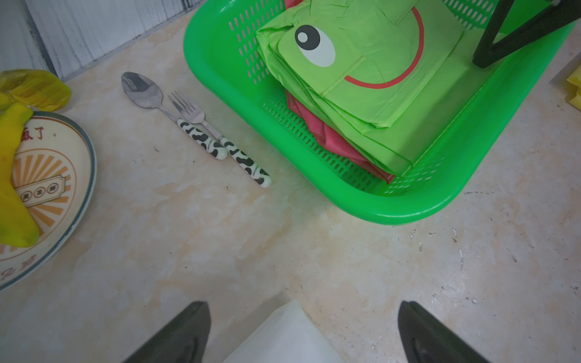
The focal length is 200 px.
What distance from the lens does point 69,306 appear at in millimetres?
197

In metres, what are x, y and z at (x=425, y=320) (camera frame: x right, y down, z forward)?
(0.048, 0.045, 0.077)

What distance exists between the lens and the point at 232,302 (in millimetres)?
197

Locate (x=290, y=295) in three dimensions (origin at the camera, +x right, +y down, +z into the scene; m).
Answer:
(-0.007, 0.094, 0.199)

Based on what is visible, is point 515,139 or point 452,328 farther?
point 515,139

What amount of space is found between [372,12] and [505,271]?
0.304 m

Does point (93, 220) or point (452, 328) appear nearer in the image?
point (452, 328)

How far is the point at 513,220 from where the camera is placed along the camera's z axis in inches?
8.75

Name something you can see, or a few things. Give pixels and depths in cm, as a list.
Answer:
- spoon [141,91]: 26.2 cm
- fork [188,108]: 26.5 cm

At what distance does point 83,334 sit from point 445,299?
0.346 metres

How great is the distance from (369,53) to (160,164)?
0.894 feet

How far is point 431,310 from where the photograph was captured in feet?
0.638

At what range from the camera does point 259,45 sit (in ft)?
0.719

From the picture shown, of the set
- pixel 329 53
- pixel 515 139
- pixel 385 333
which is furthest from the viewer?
pixel 515 139

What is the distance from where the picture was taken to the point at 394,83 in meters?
0.222

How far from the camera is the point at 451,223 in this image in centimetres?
22.1

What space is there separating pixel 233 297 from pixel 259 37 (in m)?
0.251

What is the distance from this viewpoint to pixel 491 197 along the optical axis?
0.231 metres
